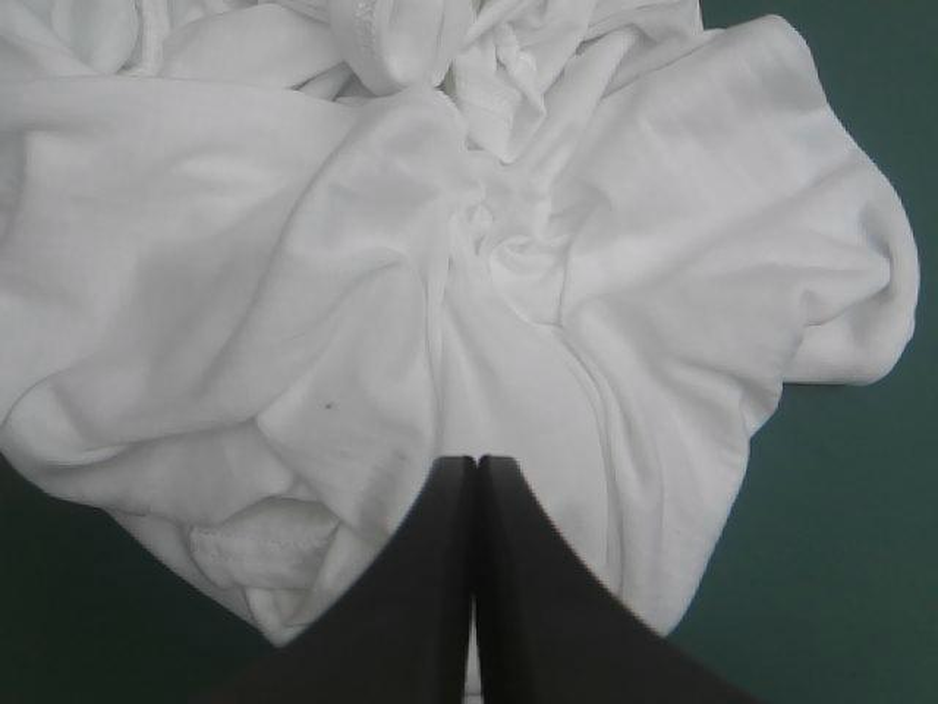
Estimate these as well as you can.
range to the cloth seen at 503,282 from gripper tips	0.129 metres
